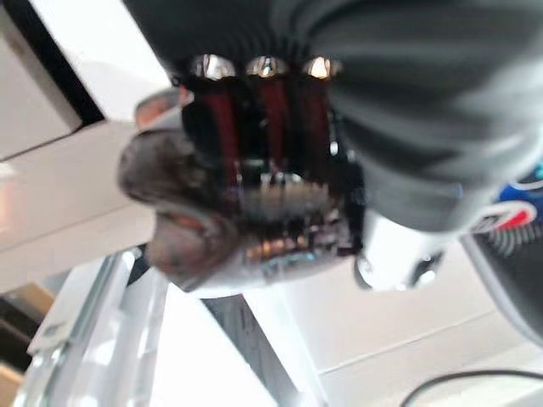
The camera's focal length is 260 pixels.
Checking point (296, 272) against point (511, 123), the one with less depth is point (511, 123).
The depth of point (277, 86) is 7.5 cm.
Point (389, 243) appears at a camera distance of 8.4 cm.
The depth of point (340, 158) is 8.0 cm.
Point (237, 64) is at a depth of 7.4 cm.
The picture puts point (180, 219) at a depth of 7.7 cm.
